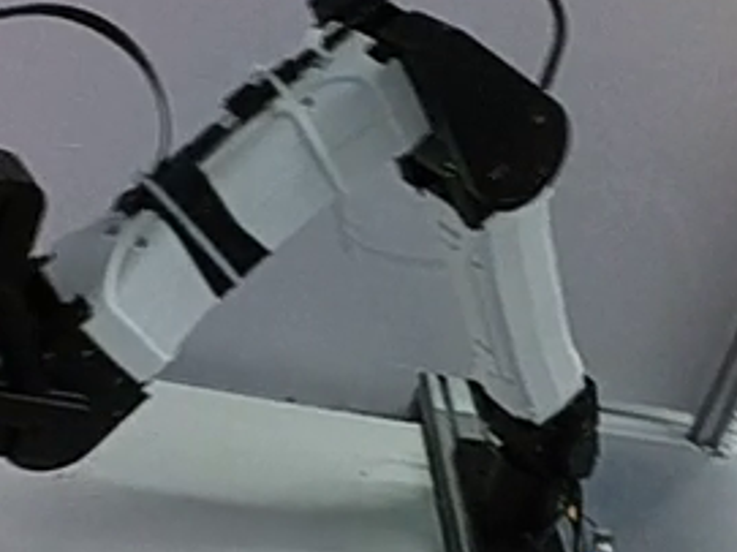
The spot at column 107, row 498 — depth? About 0.650 m.
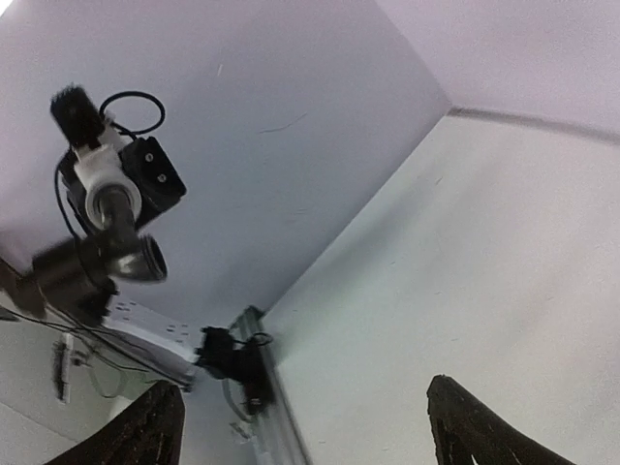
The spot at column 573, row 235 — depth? About 0.360 m.
